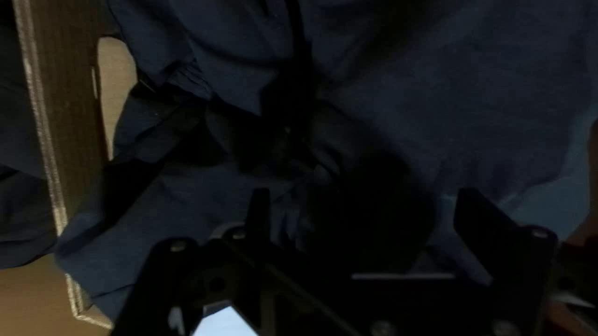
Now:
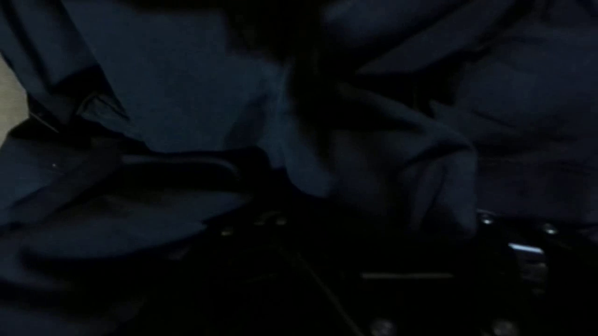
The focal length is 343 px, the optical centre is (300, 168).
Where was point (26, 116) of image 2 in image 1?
[136, 81]
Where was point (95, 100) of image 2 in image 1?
[178, 72]
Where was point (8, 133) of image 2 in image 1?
[128, 93]
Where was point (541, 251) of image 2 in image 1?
on the gripper
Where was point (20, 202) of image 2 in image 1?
[139, 137]
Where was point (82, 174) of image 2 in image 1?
[173, 121]
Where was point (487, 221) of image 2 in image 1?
on the gripper
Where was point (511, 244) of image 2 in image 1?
on the gripper
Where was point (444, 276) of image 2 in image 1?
on the gripper
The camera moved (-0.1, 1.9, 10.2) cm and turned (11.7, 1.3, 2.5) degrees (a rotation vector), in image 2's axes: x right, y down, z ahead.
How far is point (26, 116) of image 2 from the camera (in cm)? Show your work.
In image 1: (136, 81)
Lens distortion: small
Corrected for the turn = (136, 81) rotated by (-11.7, -1.3, -2.5) degrees = (129, 159)
Disparity in x = 129 - 26 = 103 px
Pixels from centre = 129 - 300 = -171 px
Depth = (focal length × move right - pixels from centre × move ahead) / disparity = (343 × (-0.1) - (-171) × 10.2) / 103 = (-34.3 - (-1744.2)) / 103 = 1709.9 / 103 = 16.6 cm
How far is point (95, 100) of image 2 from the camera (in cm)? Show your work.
In image 1: (178, 72)
Lens distortion: small
Corrected for the turn = (178, 72) rotated by (-11.7, -1.3, -2.5) degrees = (171, 149)
Disparity in x = 171 - 95 = 76 px
Pixels from centre = 171 - 300 = -129 px
Depth = (focal length × move right - pixels from centre × move ahead) / disparity = (343 × (-0.1) - (-129) × 10.2) / 76 = (-34.3 - (-1315.8)) / 76 = 1281.5 / 76 = 16.9 cm
